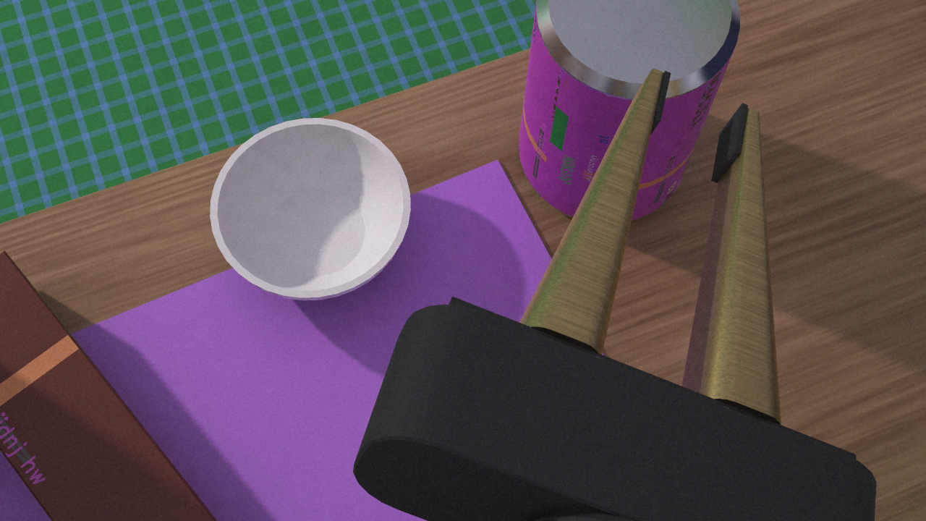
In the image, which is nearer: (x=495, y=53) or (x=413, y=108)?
(x=413, y=108)

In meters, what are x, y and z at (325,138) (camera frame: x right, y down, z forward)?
(-0.058, -0.051, 0.506)

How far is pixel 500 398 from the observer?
27.1 centimetres

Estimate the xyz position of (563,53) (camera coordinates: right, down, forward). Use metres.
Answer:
(0.035, -0.073, 0.425)

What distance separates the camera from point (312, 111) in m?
1.482

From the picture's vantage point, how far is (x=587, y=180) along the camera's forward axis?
481 mm

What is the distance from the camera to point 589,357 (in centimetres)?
28.4

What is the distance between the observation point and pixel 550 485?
0.863 feet

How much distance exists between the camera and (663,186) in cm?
49.5

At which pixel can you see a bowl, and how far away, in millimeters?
[310, 208], 513 millimeters

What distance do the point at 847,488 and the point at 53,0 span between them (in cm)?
145.0

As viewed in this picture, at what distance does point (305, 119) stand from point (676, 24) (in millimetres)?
161

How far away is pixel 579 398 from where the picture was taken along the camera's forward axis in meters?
0.277

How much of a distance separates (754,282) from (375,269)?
190 millimetres

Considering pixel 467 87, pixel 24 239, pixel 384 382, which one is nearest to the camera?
pixel 384 382

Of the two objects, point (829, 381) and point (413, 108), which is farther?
point (413, 108)

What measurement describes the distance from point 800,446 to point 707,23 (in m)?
0.192

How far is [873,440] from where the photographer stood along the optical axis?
0.483 metres
